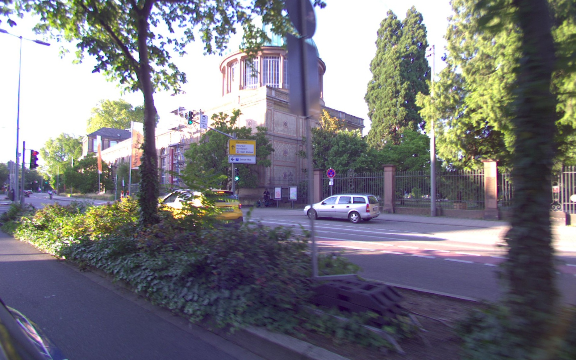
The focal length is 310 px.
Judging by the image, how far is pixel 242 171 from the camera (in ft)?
81.2

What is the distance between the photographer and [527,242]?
10.5 metres

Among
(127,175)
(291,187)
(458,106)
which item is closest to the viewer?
(458,106)

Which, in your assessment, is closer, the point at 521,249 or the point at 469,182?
the point at 521,249

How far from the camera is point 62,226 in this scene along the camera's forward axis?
25.1 ft

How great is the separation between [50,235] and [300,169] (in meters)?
23.9

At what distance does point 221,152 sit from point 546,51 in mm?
23367

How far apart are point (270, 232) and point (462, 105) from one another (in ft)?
40.8

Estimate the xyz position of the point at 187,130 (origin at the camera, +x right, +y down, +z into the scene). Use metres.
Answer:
(-12.38, -5.96, 37.66)

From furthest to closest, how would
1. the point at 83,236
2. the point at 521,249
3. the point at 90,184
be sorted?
the point at 90,184
the point at 521,249
the point at 83,236

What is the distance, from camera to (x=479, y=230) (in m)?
13.7

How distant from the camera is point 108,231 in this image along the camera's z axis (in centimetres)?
773

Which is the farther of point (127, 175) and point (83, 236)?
point (127, 175)

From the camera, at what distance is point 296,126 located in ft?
101

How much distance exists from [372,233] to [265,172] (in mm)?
16469

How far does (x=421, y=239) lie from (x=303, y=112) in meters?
9.02

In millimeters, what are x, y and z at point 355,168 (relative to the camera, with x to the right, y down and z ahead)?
(5009, -865, 23056)

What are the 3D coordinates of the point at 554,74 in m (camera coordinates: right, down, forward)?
(1.67, -0.64, 1.97)

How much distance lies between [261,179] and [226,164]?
4.86 m

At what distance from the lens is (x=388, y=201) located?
20.4 m

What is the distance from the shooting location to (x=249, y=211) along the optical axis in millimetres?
4295

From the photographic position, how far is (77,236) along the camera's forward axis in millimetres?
7107

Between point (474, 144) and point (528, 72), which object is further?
point (474, 144)
